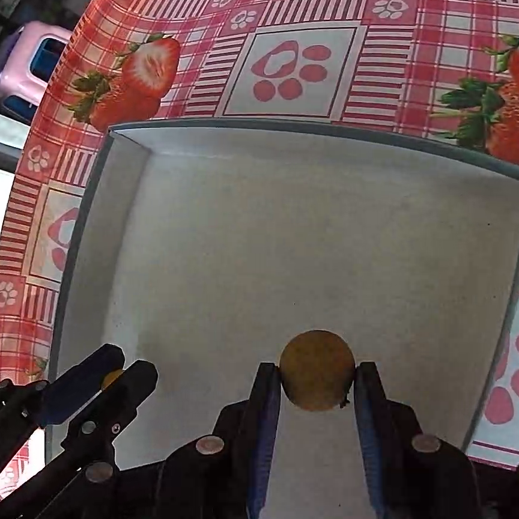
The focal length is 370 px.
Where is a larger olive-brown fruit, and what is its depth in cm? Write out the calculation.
Pixel: (316, 369)
Edge pixels: (309, 330), (326, 411)
Size in the image = √((326 − 309)² + (411 − 330)²) = 83 px
True size ≈ 2.7 cm
Depth = focal length × true size / size in the image = 370 × 2.7 / 83 = 12.0 cm
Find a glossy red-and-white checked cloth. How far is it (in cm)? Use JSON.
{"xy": [444, 5], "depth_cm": 14.6}
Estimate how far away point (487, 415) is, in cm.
12.5
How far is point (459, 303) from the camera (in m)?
0.131
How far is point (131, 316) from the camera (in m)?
0.191
